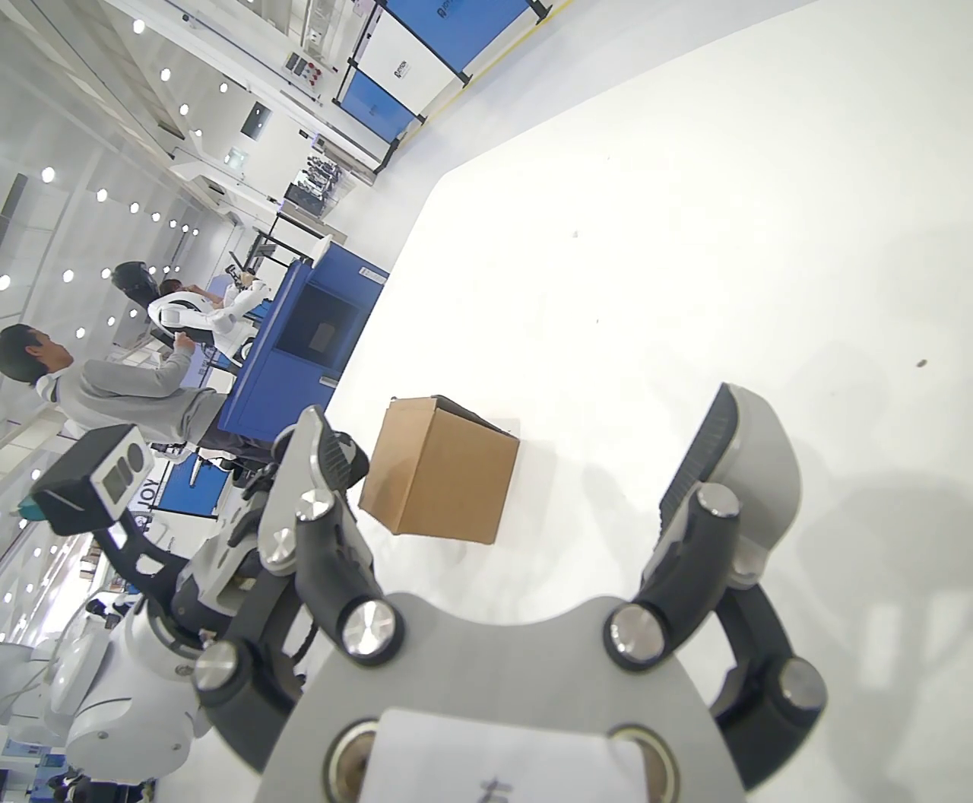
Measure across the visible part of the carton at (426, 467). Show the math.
Real size ≈ 10.5 cm
Edge pixels: (373, 454), (508, 489)
Apparent size = √((508 - 373)² + (489 - 454)²) = 139 px
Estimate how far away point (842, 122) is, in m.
0.19
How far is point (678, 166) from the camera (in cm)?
27.0
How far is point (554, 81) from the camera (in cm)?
223.3
